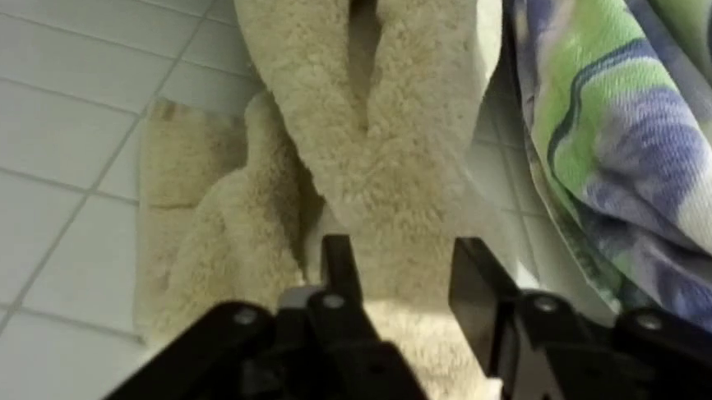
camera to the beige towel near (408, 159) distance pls Measured from the camera, the beige towel near (408, 159) is 7.4 inches away.
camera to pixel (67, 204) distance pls Measured from the camera, pixel (67, 204) is 10.2 inches away.
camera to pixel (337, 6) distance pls Measured from the camera, pixel (337, 6) is 9.4 inches away.
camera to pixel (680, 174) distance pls Measured from the camera, pixel (680, 174) is 9.9 inches away.
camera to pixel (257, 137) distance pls Measured from the camera, pixel (257, 137) is 9.5 inches away.
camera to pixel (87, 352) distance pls Measured from the camera, pixel (87, 352) is 8.2 inches away.
